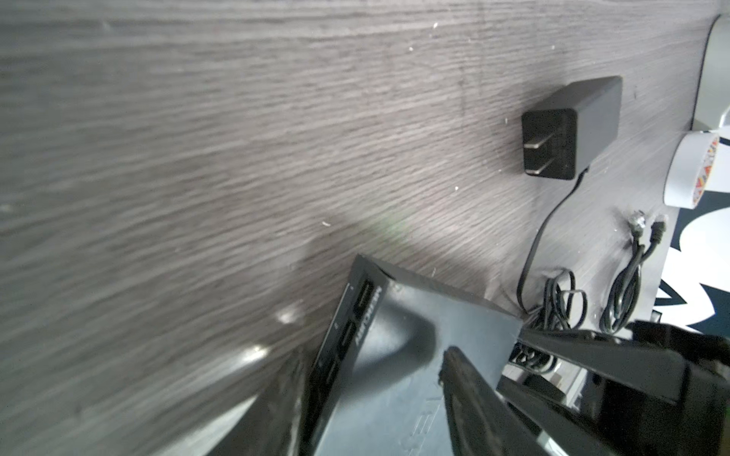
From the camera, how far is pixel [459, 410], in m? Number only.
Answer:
0.079
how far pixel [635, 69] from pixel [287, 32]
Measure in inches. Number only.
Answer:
10.9
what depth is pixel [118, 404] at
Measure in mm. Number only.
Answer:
69
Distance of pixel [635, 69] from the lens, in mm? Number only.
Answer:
204
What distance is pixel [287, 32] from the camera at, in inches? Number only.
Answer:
2.8
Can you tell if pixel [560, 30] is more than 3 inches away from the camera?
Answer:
yes
